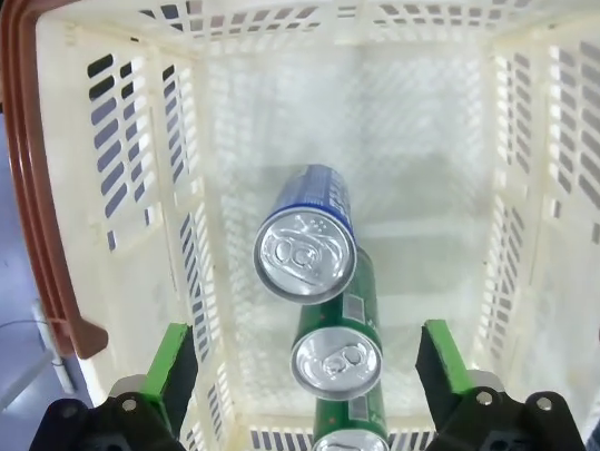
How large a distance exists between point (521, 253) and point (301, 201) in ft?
0.525

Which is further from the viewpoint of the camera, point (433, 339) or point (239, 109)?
point (239, 109)

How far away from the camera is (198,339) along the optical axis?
29.4 centimetres

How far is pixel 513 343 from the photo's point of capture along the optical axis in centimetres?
24.9

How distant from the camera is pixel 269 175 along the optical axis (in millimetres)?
318

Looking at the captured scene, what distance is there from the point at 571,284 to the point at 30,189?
25.2 cm

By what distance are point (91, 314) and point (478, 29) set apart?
0.274 metres

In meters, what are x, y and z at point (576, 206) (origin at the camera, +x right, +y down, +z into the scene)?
(0.144, -0.009, 0.176)

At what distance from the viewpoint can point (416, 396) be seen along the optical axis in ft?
1.220

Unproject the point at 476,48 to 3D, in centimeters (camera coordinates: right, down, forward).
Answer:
(13.8, -13.4, 27.0)

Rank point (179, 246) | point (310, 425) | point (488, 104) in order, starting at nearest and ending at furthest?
point (179, 246) < point (488, 104) < point (310, 425)

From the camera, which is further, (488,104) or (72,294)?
(488,104)

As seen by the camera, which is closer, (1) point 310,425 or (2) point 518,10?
(2) point 518,10

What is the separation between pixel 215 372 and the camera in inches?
13.22

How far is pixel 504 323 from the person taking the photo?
26.8 centimetres

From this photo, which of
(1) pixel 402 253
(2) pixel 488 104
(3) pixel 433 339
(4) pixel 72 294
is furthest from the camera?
(1) pixel 402 253

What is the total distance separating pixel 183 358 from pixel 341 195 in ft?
0.495

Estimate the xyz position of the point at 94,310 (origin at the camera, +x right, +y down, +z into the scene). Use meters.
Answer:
(-0.090, 0.038, 0.158)

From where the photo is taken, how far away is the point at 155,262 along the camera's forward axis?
0.745ft

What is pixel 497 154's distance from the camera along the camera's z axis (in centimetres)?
28.4

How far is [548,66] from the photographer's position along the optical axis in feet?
0.620

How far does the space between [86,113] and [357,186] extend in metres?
0.213

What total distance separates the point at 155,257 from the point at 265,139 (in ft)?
0.436
